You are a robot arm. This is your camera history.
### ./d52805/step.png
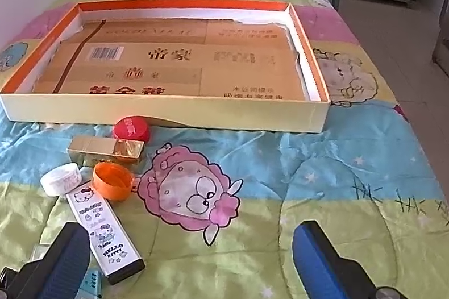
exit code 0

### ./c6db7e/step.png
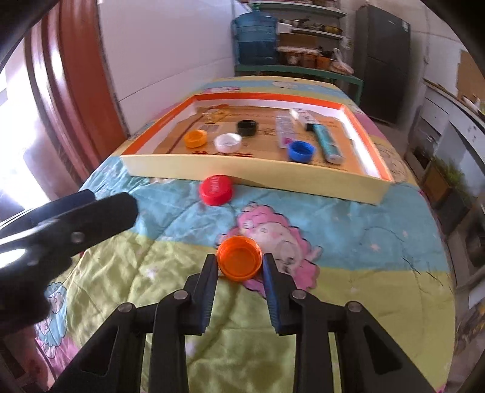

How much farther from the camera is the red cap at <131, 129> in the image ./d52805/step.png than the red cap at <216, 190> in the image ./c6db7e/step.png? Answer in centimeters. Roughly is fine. 12cm.
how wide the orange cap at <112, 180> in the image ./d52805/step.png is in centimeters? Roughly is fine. 3cm.
